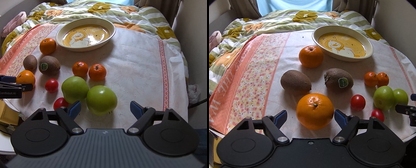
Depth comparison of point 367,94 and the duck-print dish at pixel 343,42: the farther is the duck-print dish at pixel 343,42.
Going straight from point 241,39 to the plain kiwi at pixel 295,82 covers 985 mm.
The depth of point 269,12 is 1079 mm.
